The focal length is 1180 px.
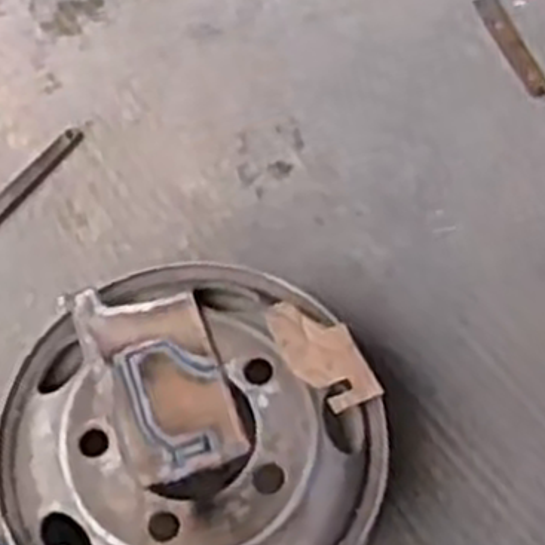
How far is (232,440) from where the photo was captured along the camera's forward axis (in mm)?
1341

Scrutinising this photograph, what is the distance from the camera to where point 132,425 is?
1.344m

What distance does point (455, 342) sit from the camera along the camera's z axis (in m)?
1.636

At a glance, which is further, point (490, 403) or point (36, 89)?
point (36, 89)

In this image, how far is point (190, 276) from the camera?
145.6 centimetres

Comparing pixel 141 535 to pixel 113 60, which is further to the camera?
pixel 113 60

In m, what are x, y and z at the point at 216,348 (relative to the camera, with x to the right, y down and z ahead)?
(-0.066, 0.088, 1.384)

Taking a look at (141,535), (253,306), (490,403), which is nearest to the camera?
(141,535)

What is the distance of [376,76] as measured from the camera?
183.8cm

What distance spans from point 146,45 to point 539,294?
73.4cm

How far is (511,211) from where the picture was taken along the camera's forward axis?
170.8 cm

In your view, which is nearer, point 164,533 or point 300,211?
point 164,533

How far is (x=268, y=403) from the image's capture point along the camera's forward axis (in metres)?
1.363

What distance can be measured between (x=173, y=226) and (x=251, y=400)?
0.424 metres

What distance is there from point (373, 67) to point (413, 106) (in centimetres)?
9.8

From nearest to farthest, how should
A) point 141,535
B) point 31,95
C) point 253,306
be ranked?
point 141,535
point 253,306
point 31,95

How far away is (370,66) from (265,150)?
0.235m

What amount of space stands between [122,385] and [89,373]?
0.150 feet

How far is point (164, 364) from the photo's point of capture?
53.83 inches

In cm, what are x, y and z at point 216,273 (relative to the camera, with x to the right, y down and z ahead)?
(-7.1, 0.1, 147.7)

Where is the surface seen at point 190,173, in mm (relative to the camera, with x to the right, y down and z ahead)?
(-122, -149, 1756)

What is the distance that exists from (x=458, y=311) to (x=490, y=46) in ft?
1.547

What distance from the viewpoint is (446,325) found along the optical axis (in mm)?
1645
